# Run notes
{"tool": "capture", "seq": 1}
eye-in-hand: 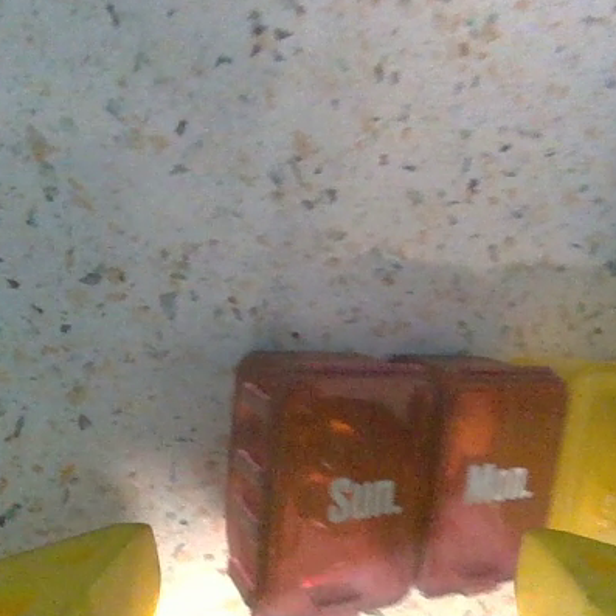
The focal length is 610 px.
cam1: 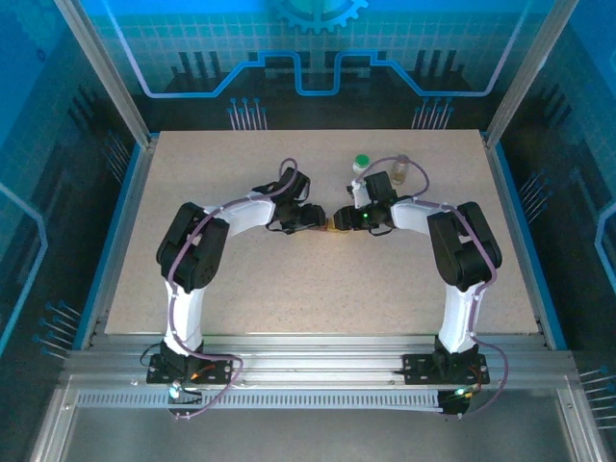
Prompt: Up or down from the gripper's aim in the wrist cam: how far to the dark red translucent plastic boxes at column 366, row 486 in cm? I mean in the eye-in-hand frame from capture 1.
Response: 1.2 centimeters up

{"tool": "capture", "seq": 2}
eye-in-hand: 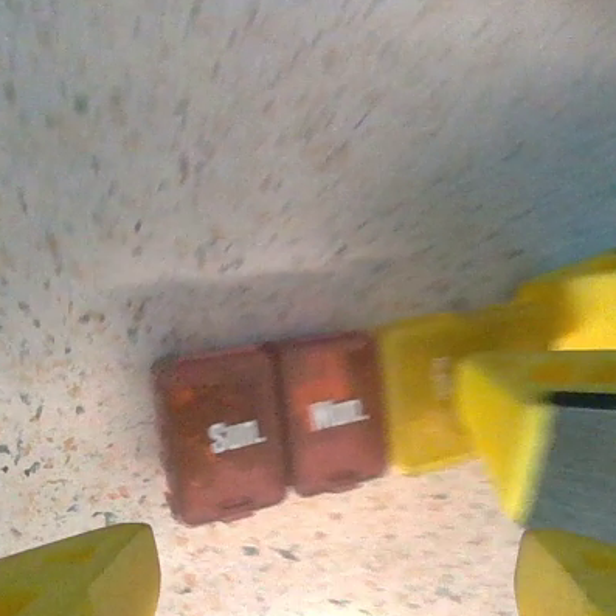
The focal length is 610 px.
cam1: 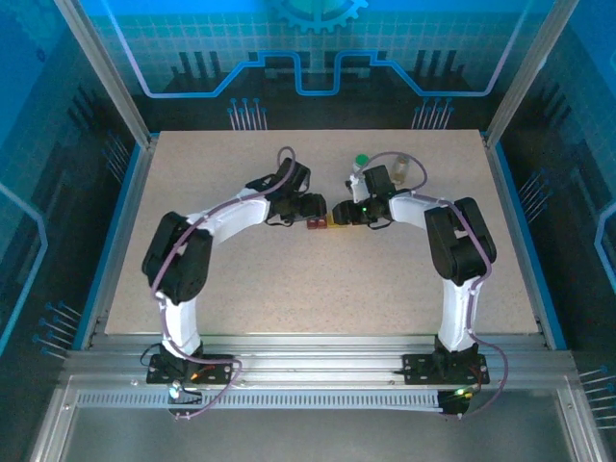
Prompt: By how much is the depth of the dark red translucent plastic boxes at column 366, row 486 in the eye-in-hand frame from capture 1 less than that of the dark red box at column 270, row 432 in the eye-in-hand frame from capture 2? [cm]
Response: 5.5 centimeters

